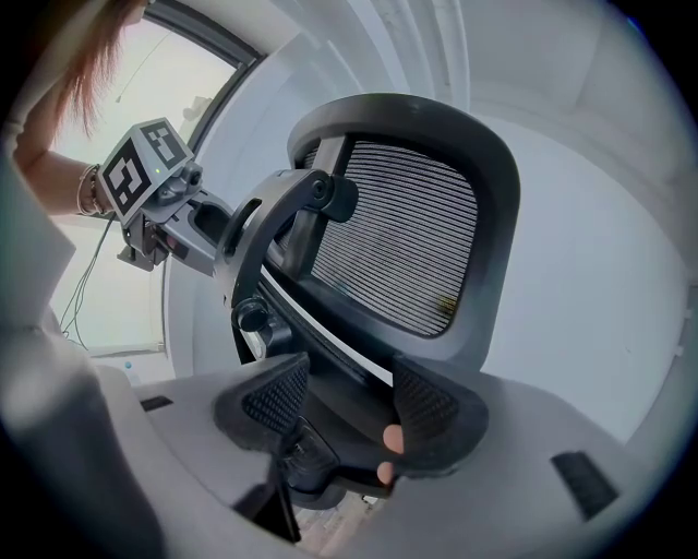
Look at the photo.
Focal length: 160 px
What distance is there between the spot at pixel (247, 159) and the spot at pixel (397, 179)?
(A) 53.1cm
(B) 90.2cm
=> (A) 53.1cm
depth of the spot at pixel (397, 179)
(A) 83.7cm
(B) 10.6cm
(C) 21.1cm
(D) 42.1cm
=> (B) 10.6cm
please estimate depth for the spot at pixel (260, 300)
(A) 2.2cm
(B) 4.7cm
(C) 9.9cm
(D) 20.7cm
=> (C) 9.9cm
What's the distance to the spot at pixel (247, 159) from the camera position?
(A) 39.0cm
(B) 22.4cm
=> (A) 39.0cm
